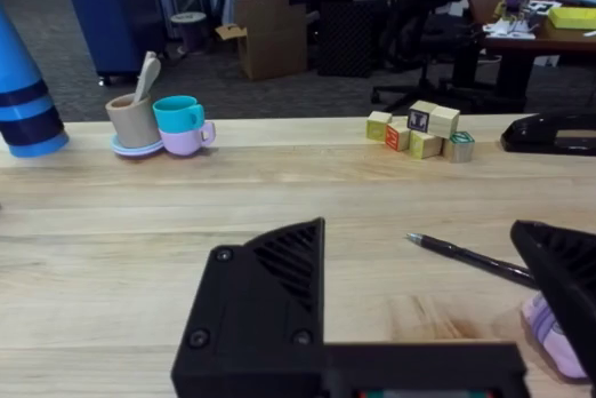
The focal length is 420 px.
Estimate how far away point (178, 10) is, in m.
4.085
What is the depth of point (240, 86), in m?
3.099
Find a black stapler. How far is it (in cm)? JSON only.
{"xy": [594, 134], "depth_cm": 54.9}
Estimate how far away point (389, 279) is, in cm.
38.7
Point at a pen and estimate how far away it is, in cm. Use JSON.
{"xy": [505, 270], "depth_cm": 38.5}
